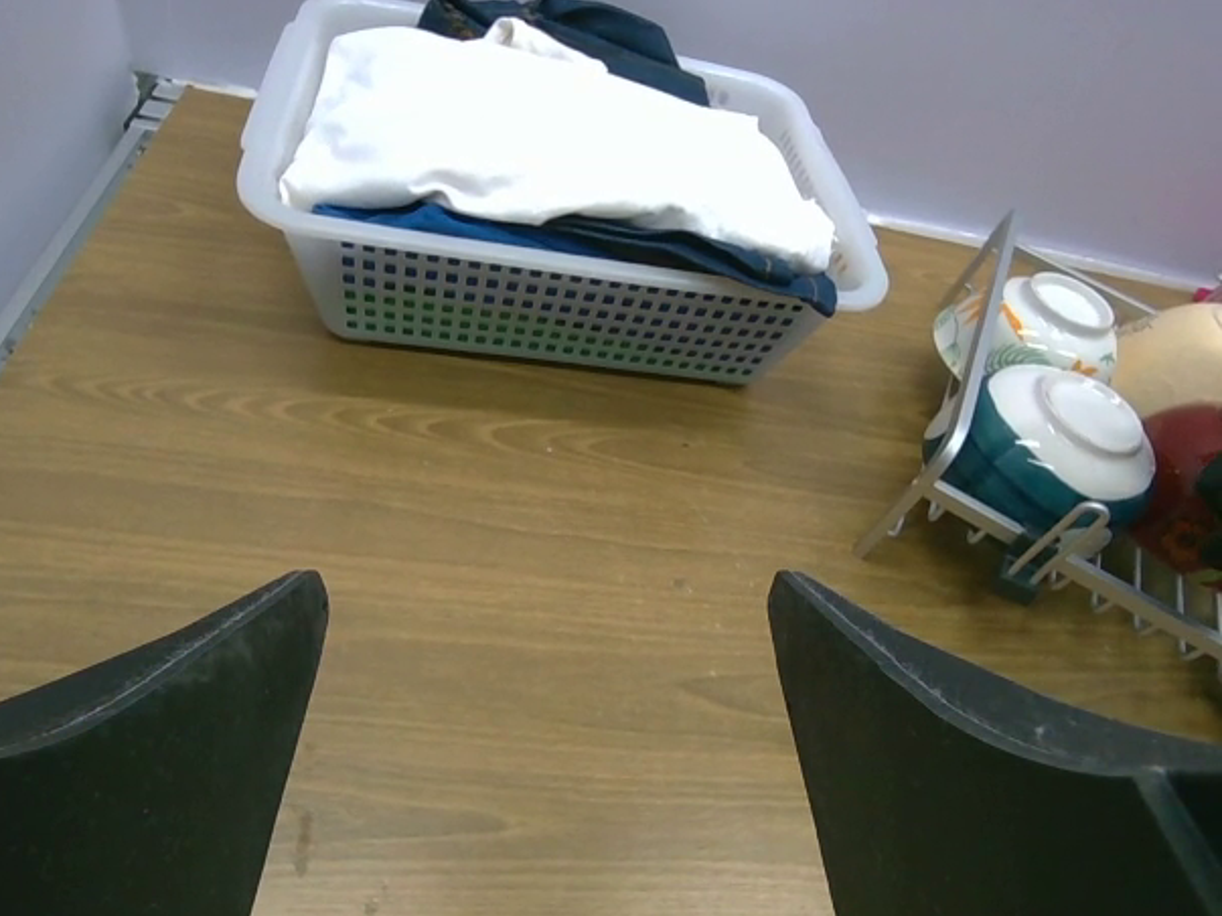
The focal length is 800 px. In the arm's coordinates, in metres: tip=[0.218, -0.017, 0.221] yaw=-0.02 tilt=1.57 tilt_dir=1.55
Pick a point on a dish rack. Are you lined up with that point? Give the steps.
Dish rack: pixel (1075, 552)
Where the gripper would land if it went straight down: (446, 879)
Offset right in the picture: about 0.289 m
Offset up in the picture: about 0.148 m
Picture right, in the arm's axes = (cos(yaw), sin(yaw)) = (cos(-0.02), sin(-0.02)) = (1.000, -0.020)
Picture up, in the arm's axes = (-sin(yaw), cos(yaw)) = (0.020, 1.000)
Move = offset right * picture right + offset up * picture up = 0.289 * (1.000, -0.020) + 0.148 * (0.020, 1.000) = (0.292, 0.142) m
Goal = tip + move = (0.218, -0.017) + (0.292, 0.142) = (0.510, 0.125) m
Distance to move = sqrt(0.292^2 + 0.142^2) = 0.325 m
Lined up (within 0.02 m)? 0.325 >= 0.02, so no
